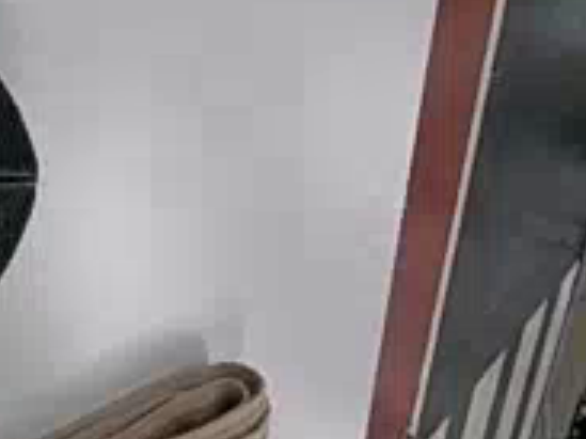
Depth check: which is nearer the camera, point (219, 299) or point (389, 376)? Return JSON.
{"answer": "point (219, 299)"}
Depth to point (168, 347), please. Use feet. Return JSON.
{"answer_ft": 1.1}
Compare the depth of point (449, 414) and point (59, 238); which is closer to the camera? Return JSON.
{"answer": "point (59, 238)"}
